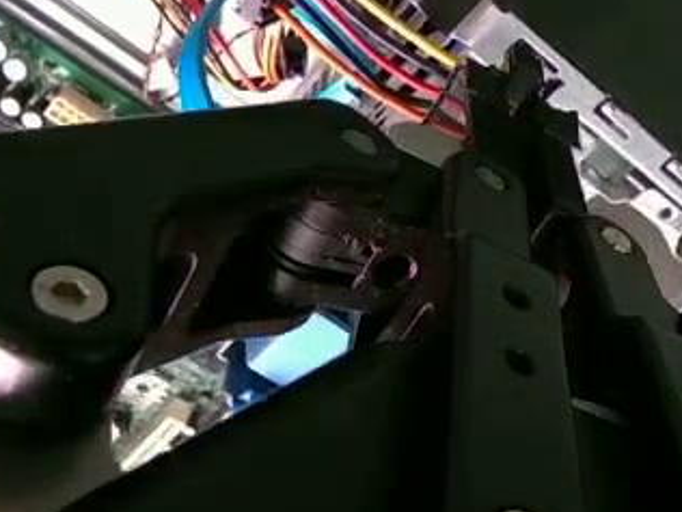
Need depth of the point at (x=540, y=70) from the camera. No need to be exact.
16 centimetres
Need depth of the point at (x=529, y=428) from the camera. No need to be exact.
8 centimetres
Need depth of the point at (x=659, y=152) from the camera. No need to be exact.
18 centimetres
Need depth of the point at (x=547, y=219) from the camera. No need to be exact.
13 centimetres
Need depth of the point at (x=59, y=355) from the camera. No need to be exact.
7 centimetres
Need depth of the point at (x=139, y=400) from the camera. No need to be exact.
44 centimetres
